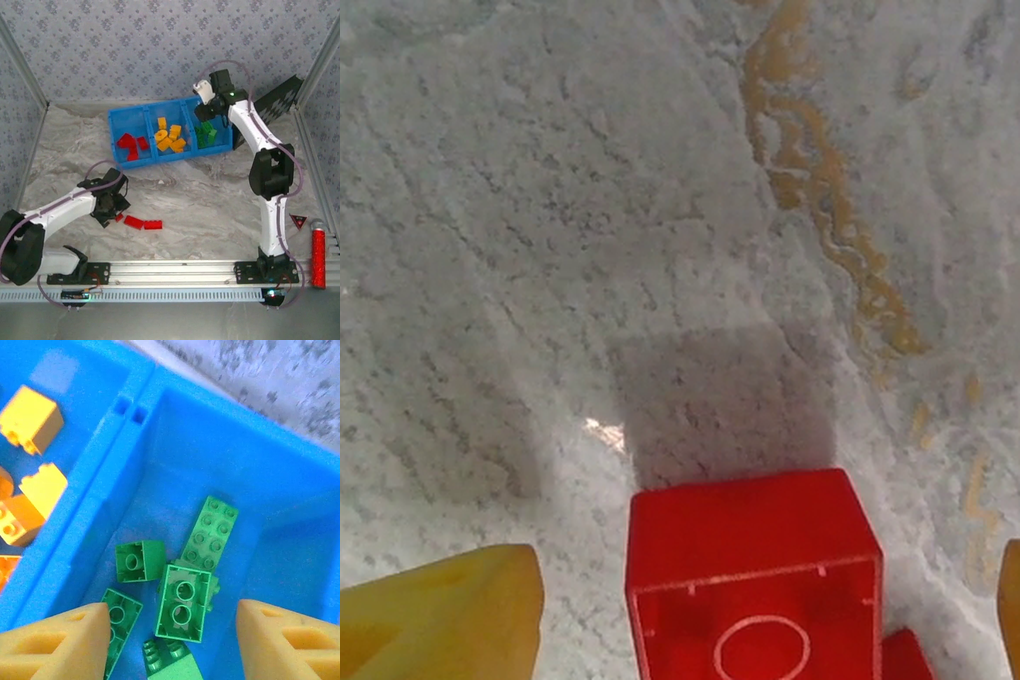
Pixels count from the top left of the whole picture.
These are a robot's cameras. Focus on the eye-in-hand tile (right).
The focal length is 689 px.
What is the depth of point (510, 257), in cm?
8.9
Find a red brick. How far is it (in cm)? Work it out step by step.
Position in the image: (753, 593)
Opposite edges: (628, 604), (881, 604)
Apparent size = 881 - 628 = 253 px
Actual size ≈ 3.2 cm
Depth = focal length * actual size / apparent size = 689 * 3.2 / 253 = 8.7 cm
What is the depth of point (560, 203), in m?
0.087
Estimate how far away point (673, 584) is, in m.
0.082
